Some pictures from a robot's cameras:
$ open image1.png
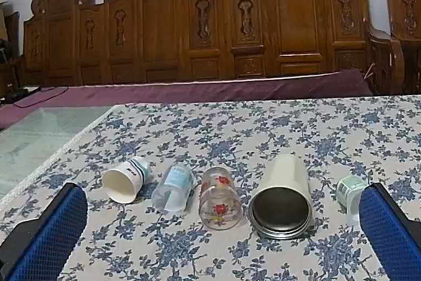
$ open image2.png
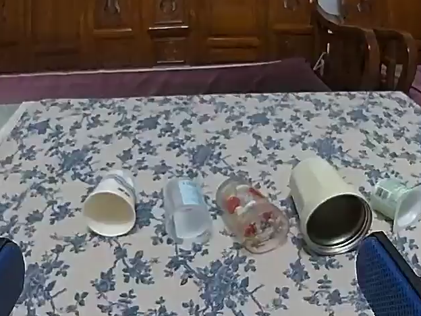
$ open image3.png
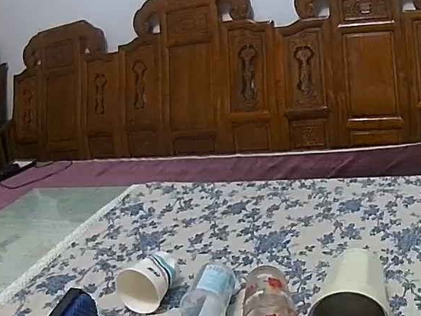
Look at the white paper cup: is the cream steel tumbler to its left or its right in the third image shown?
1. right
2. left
1. right
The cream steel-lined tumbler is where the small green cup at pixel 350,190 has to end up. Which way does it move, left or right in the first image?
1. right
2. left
2. left
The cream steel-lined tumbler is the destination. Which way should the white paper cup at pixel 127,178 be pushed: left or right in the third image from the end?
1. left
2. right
2. right
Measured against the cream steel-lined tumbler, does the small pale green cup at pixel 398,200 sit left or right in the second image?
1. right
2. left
1. right
